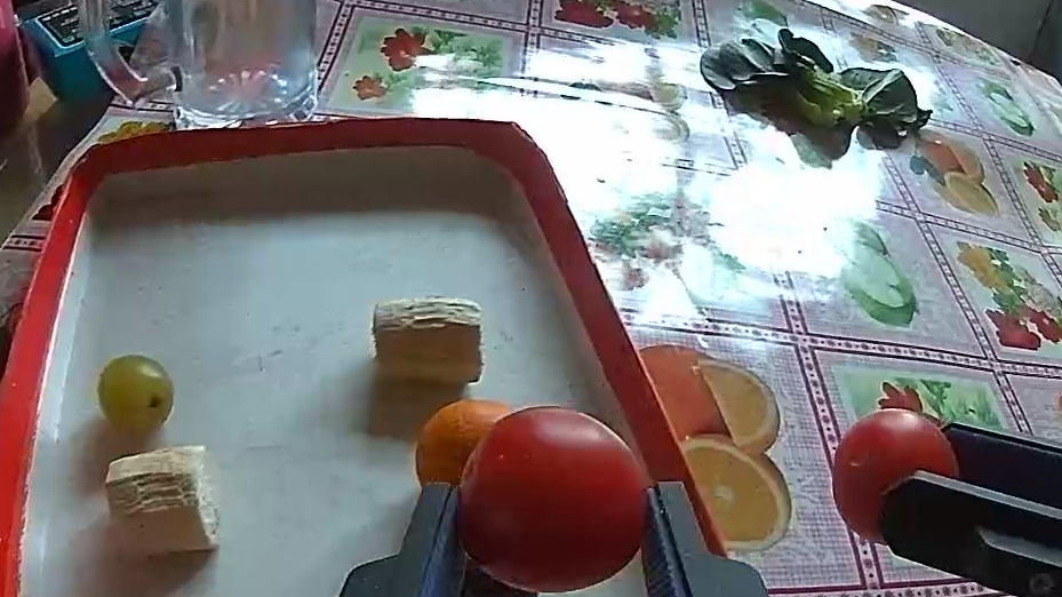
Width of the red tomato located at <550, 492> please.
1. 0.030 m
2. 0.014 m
1

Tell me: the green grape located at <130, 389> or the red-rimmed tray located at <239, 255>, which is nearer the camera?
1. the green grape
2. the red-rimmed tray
1

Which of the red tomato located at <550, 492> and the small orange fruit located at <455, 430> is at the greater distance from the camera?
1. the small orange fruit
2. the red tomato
1

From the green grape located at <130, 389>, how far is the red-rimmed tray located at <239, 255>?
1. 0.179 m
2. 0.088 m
2

